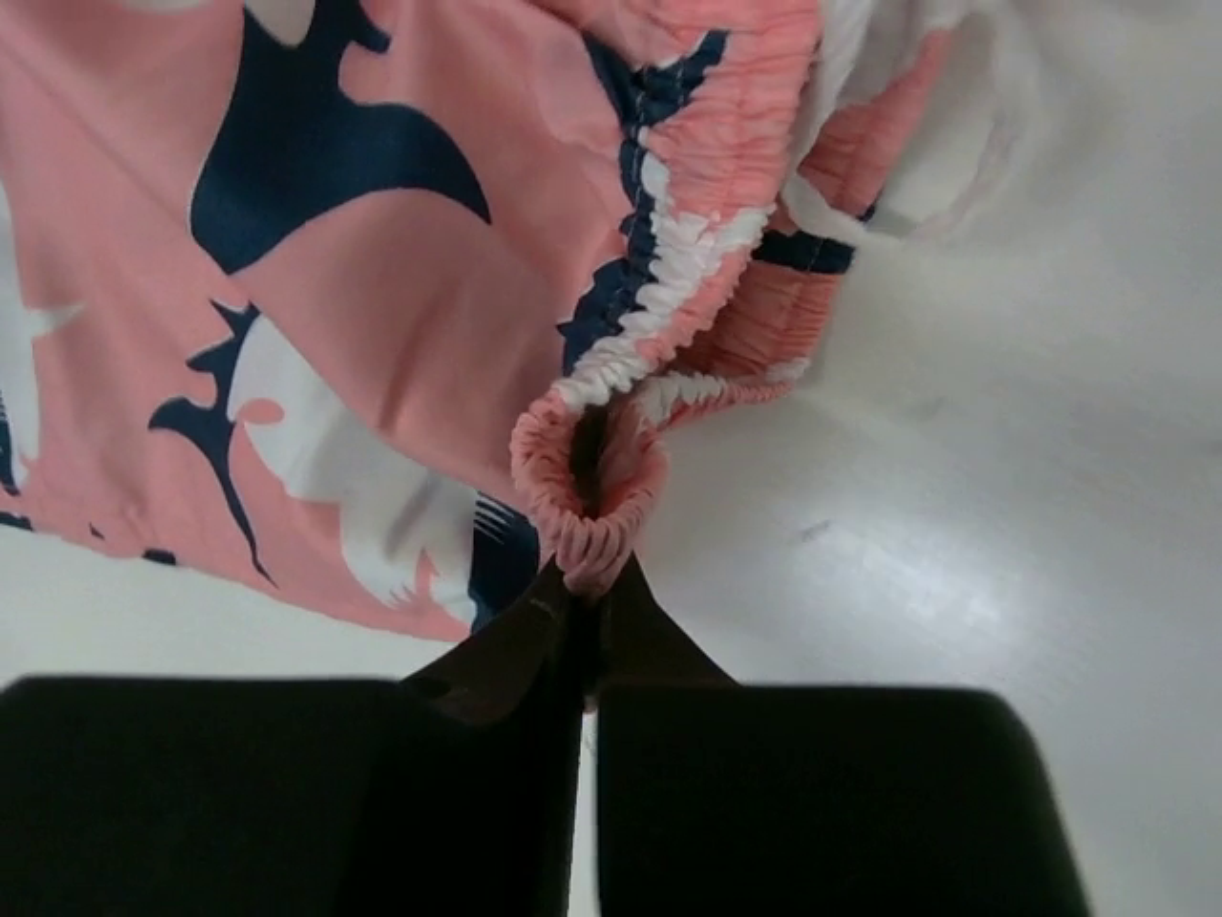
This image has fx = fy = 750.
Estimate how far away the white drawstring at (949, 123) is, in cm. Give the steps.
True size ≈ 4.0 cm
Endpoints: (799, 123), (1033, 123)
Size in the image = 1033 − 799 = 234 px
Distance = focal length × true size / size in the image = 750 × 4.0 / 234 = 12.8 cm
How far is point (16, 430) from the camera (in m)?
0.22
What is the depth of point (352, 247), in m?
0.15
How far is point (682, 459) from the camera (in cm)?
16.8
